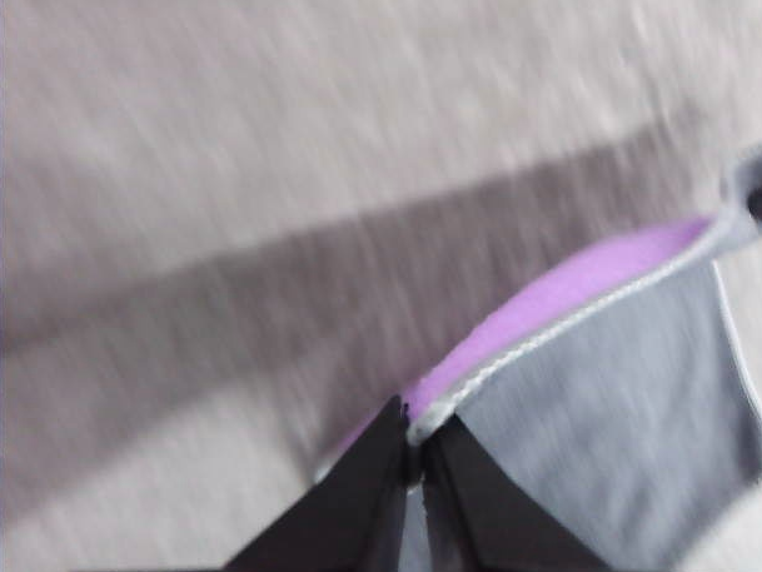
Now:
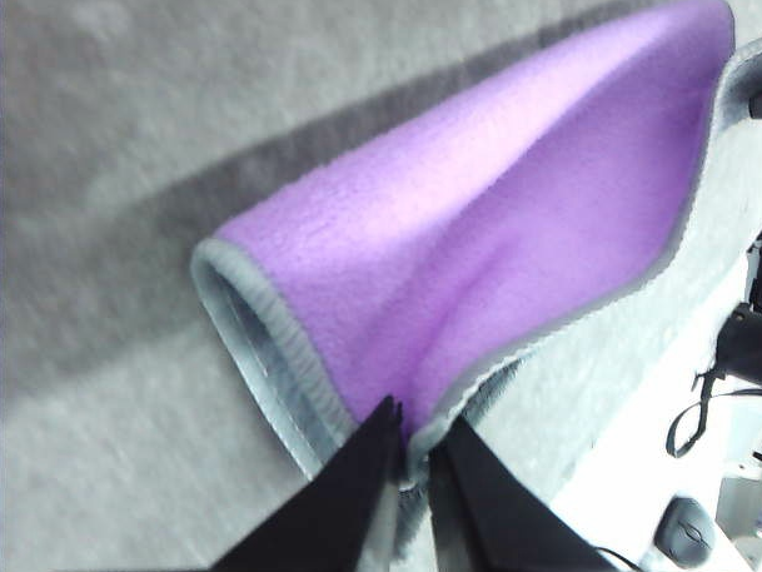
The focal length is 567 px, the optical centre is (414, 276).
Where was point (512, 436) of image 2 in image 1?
out of view
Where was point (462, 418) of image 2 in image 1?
on the gripper
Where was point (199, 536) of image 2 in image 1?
out of view
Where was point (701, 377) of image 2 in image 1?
out of view
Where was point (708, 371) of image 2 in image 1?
out of view
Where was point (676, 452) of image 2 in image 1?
out of view
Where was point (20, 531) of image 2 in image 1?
out of view
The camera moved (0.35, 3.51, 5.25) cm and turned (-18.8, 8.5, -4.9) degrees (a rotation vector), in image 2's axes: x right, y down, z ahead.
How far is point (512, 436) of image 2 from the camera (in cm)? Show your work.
Match in image 1: out of view, so can't triangulate
Depth ≈ 27.5 cm
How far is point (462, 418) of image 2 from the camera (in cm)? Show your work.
Match in image 1: it moves with the camera, so can't triangulate
Depth ≈ 11.1 cm
